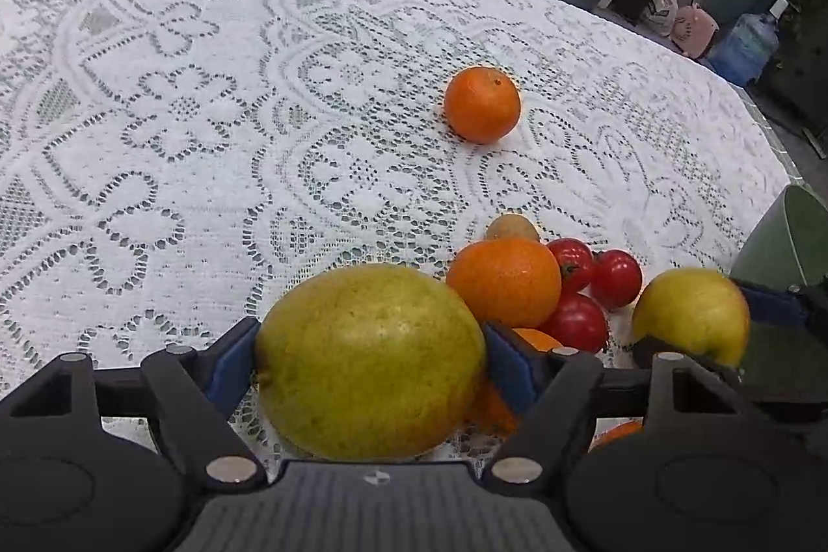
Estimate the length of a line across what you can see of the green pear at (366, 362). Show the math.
True size ≈ 6.4 cm
Endpoints: (257, 362), (486, 362)
Apparent size = 486 − 257 = 229 px
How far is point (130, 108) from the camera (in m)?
0.214
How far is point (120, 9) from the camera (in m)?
0.253
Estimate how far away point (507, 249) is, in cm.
18.1
